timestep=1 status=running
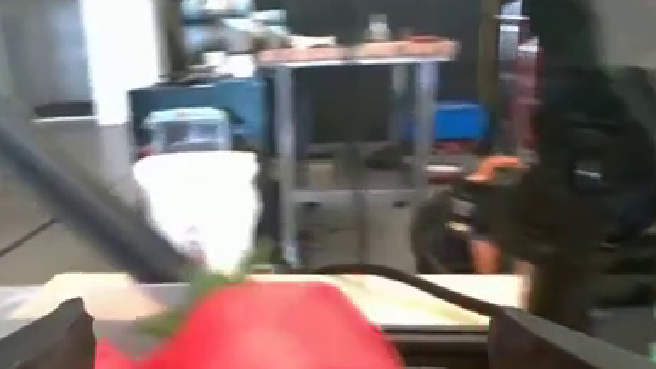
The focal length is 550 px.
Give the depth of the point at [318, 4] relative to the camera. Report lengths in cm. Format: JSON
{"value_cm": 373.5}
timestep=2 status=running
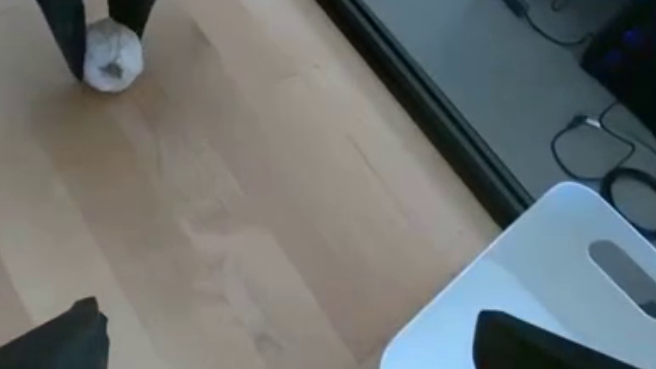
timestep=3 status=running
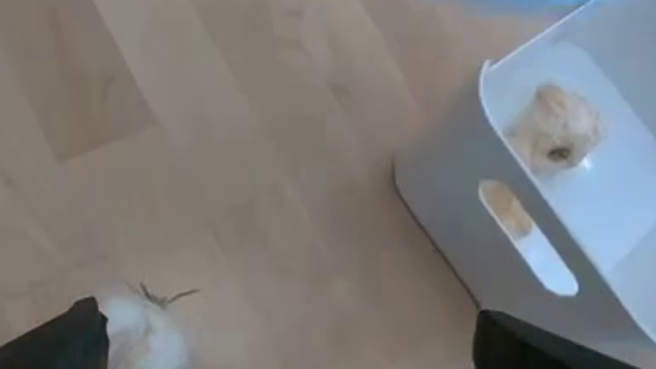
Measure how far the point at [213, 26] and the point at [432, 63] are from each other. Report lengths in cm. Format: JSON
{"value_cm": 12.8}
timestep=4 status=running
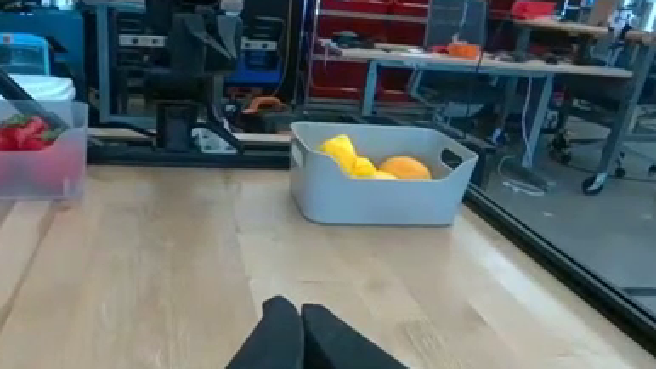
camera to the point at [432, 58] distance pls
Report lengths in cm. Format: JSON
{"value_cm": 326.2}
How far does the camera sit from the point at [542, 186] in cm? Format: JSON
{"value_cm": 369.5}
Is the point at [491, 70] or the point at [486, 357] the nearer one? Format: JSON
{"value": "point at [486, 357]"}
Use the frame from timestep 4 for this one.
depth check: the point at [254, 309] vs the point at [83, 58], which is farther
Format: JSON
{"value": "point at [83, 58]"}
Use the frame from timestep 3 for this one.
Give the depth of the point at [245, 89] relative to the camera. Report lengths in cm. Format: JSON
{"value_cm": 27.9}
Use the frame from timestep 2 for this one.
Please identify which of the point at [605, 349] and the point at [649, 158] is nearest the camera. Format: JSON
{"value": "point at [605, 349]"}
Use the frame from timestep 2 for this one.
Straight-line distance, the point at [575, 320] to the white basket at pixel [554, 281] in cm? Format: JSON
{"value_cm": 2.9}
